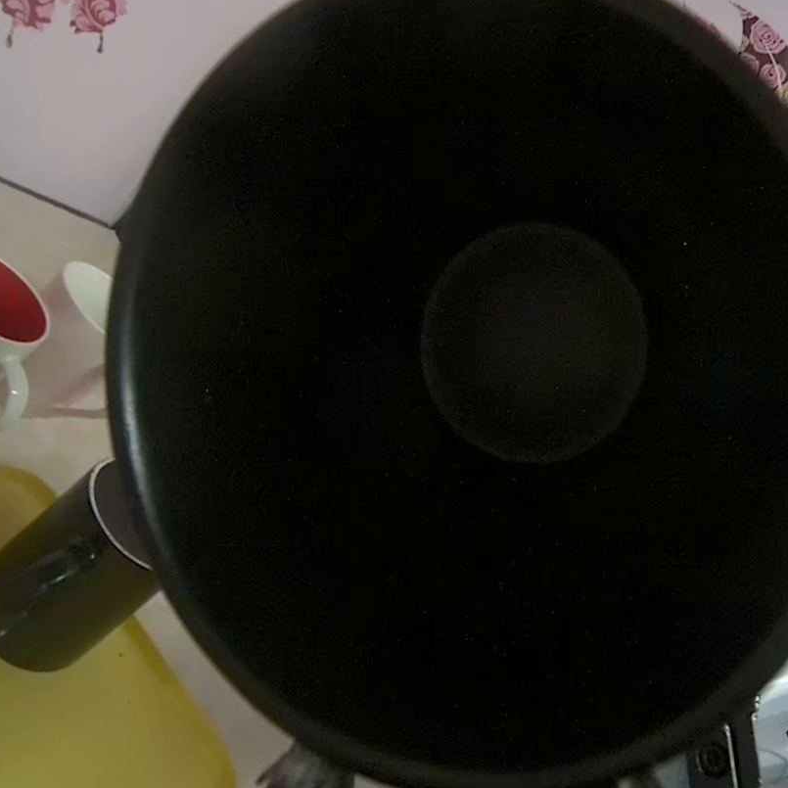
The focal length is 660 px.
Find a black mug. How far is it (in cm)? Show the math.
Pixel: (56, 592)
Edge pixels: (21, 532), (110, 633)
Span in pixels = √((110 − 21)² + (633 − 532)²) = 135 px
Physical span ≈ 7.3 cm
Distance = focal length × physical span / span in pixels = 660 × 7.3 / 135 = 35.7 cm
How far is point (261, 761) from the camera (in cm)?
49.8
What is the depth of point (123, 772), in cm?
39.5
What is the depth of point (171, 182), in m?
0.08
